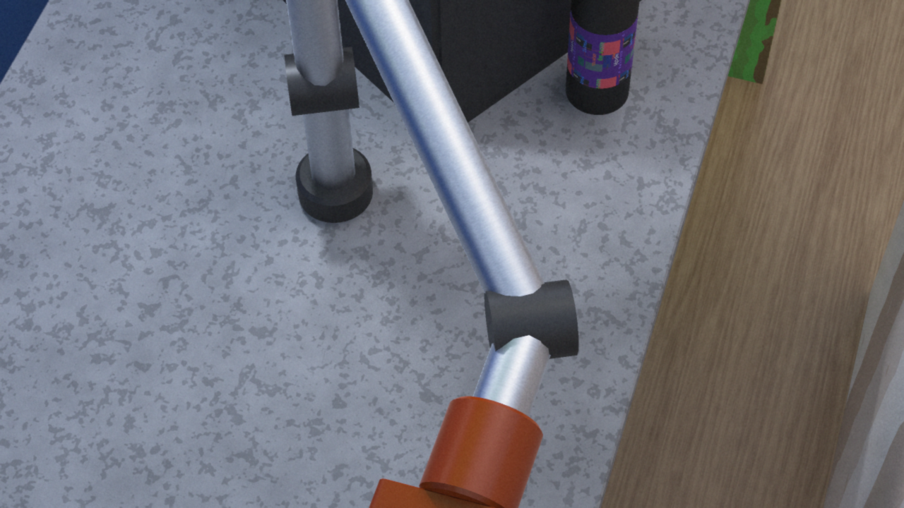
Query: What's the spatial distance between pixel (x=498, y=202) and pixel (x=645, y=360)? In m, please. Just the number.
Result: 1.17
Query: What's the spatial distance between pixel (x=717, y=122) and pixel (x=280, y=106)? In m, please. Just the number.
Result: 1.05
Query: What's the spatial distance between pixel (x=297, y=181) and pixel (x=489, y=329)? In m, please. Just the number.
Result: 0.41
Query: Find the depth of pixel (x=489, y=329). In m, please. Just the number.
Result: 1.16
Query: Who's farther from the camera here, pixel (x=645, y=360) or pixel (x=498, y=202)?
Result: pixel (x=645, y=360)
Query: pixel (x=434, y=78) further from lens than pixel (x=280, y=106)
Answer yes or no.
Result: No
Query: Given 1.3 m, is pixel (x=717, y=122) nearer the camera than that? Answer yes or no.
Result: No
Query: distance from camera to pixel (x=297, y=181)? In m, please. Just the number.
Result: 1.52
